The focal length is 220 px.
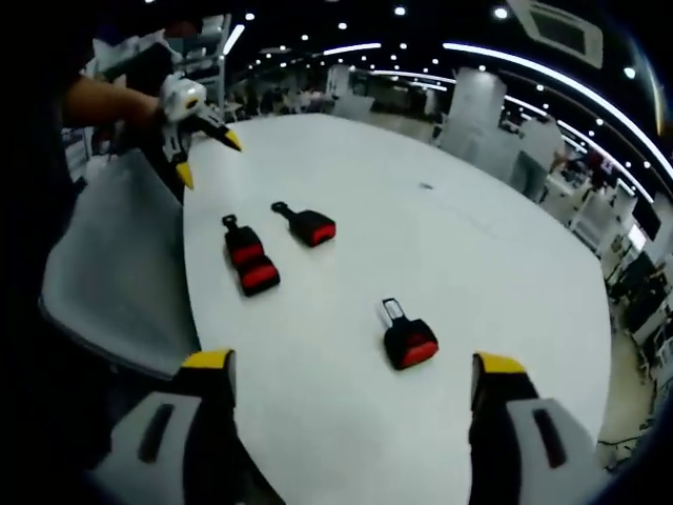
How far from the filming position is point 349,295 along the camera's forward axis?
278 mm

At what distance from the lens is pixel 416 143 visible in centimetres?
105.1

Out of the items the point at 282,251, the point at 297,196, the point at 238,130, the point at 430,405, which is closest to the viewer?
the point at 430,405

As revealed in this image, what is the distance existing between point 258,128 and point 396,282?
126.1 cm

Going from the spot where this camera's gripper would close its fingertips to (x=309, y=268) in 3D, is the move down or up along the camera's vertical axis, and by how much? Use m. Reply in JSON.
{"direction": "up", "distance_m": 0.046}

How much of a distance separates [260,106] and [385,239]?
5.26 metres

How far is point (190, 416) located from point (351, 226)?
1.207 feet

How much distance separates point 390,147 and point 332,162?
1.272 feet

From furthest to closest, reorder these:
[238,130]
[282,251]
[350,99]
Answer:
1. [350,99]
2. [238,130]
3. [282,251]

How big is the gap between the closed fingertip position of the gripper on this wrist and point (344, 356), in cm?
10.0

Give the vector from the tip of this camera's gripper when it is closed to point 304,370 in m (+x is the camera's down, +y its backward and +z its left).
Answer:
(0.052, -0.074, 0.043)

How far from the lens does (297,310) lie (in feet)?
0.83

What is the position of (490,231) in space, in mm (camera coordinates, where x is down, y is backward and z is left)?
(-59, -438, -343)

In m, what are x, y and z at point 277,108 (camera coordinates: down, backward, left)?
(-3.410, -4.126, 1.532)

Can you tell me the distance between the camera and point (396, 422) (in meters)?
0.17

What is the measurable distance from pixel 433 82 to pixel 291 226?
5429mm

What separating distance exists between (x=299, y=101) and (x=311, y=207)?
17.187 feet

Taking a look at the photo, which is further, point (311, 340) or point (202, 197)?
point (202, 197)

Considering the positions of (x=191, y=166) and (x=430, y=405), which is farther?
(x=191, y=166)

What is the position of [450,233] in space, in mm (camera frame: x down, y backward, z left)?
(-49, -411, -215)

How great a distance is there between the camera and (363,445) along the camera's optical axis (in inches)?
5.78

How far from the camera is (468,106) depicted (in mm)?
3380

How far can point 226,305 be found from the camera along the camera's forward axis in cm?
24.4

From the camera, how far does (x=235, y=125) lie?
124.5cm

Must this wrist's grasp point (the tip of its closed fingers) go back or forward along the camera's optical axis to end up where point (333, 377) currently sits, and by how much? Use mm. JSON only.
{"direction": "forward", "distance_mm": 73}

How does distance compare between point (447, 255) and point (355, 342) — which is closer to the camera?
point (355, 342)

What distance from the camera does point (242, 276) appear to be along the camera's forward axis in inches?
9.71
